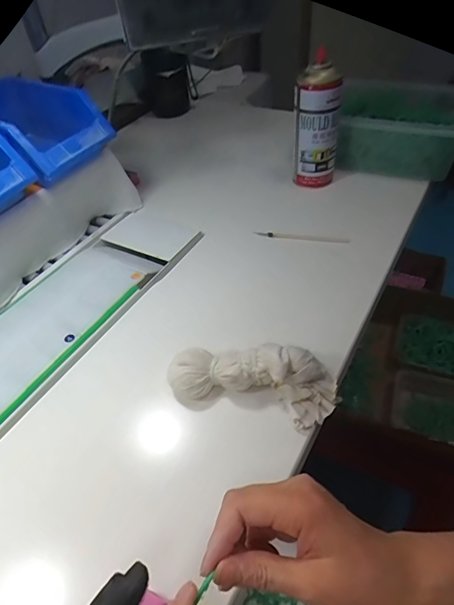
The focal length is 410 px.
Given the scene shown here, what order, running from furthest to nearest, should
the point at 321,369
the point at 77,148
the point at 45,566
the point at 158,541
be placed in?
the point at 158,541, the point at 45,566, the point at 77,148, the point at 321,369

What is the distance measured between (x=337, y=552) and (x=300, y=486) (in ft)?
0.124

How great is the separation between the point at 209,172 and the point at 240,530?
0.707 metres

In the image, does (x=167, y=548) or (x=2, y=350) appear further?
(x=167, y=548)

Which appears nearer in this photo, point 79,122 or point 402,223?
point 79,122

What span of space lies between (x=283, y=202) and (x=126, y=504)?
1.930 ft

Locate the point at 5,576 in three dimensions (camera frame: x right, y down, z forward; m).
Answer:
(-0.314, 0.390, 0.588)

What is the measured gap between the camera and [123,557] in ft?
2.221

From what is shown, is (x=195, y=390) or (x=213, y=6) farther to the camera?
(x=213, y=6)

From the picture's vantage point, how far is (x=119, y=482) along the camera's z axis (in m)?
0.712

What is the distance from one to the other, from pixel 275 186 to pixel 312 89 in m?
0.168

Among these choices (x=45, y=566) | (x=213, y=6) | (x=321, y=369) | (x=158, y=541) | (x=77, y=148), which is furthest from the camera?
(x=158, y=541)

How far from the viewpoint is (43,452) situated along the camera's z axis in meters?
0.669

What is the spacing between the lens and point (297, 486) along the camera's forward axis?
0.816ft

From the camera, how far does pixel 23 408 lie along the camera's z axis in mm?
416

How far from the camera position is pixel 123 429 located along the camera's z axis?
0.730m

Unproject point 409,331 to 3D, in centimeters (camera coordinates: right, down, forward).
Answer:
(32.7, 5.2, 74.2)

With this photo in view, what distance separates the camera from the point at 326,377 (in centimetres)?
38.5

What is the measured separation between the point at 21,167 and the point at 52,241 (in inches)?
4.86

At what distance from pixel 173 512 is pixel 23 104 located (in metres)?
0.698

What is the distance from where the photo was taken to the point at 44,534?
637mm

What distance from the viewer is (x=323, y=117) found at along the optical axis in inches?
23.42

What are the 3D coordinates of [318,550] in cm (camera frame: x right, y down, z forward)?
(5.2, 14.0, 23.4)
